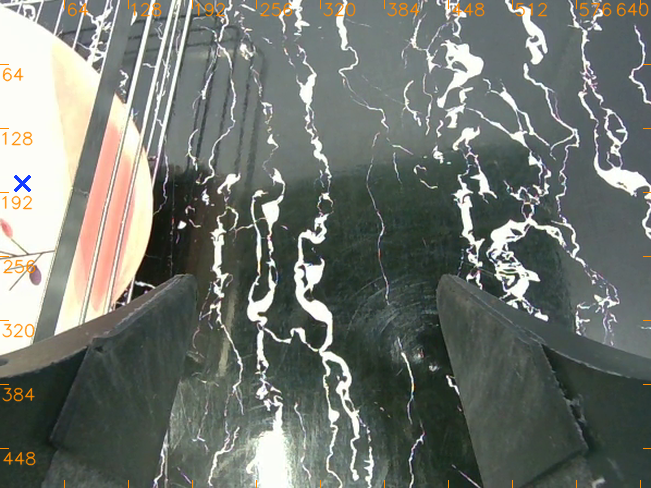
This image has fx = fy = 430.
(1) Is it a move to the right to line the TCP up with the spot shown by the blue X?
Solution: no
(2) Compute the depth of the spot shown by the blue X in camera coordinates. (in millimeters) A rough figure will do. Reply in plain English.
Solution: Looks like 265 millimeters.
